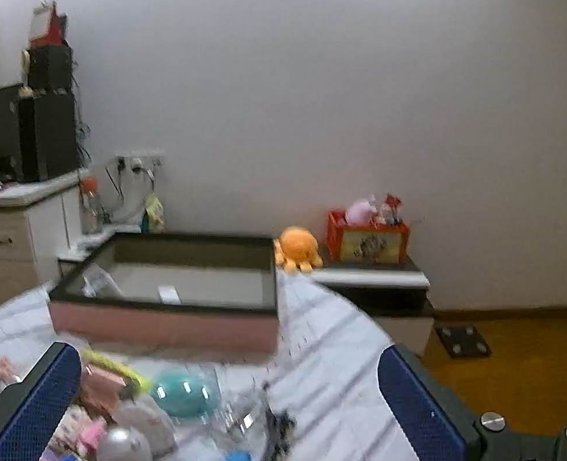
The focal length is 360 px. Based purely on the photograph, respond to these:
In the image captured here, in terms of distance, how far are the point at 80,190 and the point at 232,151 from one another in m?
0.701

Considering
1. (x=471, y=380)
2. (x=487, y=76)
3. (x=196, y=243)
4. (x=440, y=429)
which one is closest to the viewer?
(x=440, y=429)

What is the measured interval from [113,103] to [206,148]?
19.10 inches

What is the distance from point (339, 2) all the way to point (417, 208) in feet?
3.257

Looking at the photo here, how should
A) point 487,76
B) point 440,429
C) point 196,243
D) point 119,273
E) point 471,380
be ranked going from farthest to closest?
point 487,76 > point 471,380 > point 196,243 > point 119,273 > point 440,429

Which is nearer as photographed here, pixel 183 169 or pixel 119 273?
pixel 119 273

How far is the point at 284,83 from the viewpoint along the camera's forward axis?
1.422 meters

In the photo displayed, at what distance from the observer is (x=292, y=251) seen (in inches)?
52.43

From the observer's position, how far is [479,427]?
6.6 centimetres

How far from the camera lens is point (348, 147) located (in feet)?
4.974

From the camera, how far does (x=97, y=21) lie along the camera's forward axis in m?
1.276

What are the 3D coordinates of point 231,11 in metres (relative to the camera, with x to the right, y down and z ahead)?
(-0.186, -0.940, 1.313)

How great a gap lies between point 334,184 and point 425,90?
61.6cm

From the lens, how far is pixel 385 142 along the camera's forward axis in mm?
1512

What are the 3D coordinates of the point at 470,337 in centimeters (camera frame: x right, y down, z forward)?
(98.3, 52.4, 159.7)

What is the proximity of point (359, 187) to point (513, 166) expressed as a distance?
0.881 m

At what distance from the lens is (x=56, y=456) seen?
0.201 metres

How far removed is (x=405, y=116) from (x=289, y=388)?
143.3 cm

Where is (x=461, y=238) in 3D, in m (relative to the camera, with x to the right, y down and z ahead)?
(0.914, 0.031, 1.661)

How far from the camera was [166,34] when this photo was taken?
1.326 m

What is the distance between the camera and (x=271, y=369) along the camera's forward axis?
35.9 cm

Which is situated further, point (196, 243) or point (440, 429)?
point (196, 243)

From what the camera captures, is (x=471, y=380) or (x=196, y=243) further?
(x=471, y=380)
